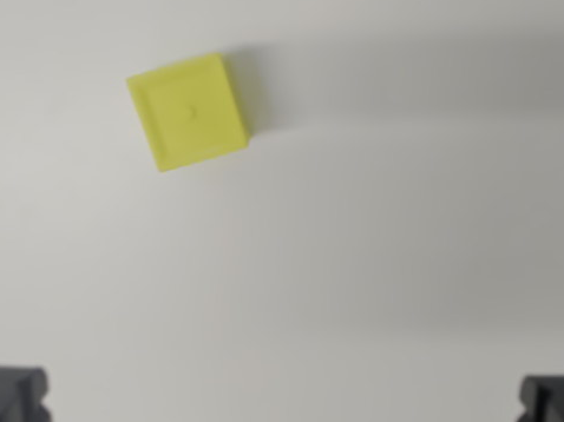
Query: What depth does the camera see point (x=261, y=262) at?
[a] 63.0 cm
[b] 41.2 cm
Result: b
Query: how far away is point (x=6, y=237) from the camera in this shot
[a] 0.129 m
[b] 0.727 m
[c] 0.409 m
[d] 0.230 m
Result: c
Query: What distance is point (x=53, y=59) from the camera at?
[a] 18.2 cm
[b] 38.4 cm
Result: b
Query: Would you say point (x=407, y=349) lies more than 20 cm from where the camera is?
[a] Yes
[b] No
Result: a
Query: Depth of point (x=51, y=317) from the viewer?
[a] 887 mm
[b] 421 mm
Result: b
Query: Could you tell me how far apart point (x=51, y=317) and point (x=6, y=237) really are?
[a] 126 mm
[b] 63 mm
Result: b
